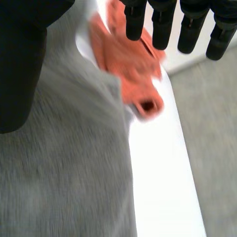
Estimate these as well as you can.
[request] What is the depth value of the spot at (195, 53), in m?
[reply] 0.810 meters.
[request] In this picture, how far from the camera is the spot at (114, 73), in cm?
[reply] 36.9 centimeters.
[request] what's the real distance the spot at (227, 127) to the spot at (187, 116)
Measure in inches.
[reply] 6.0 inches.
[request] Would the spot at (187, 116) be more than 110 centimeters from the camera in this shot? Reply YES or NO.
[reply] NO.
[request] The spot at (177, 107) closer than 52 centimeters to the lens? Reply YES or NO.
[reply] NO.
